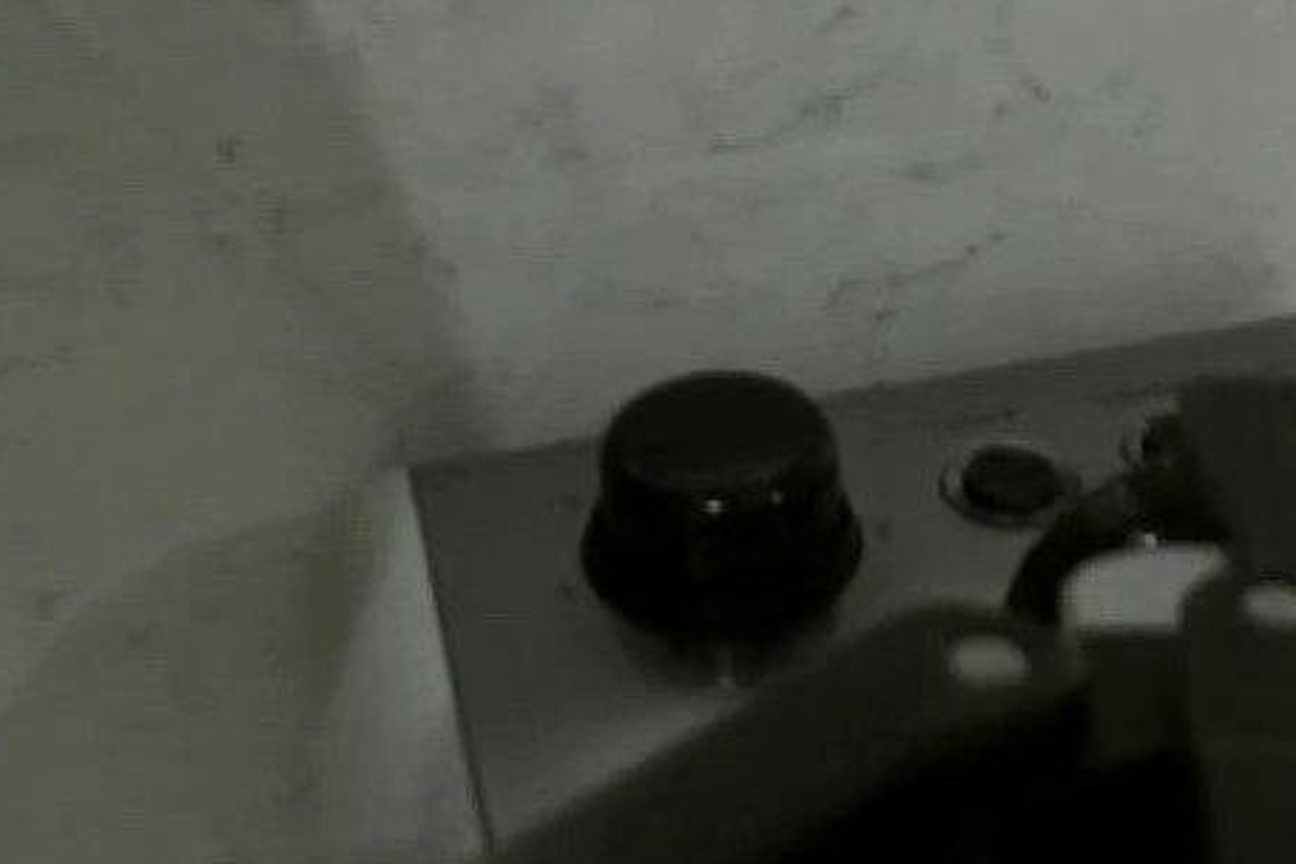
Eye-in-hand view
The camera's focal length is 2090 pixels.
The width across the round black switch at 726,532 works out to 3 cm.
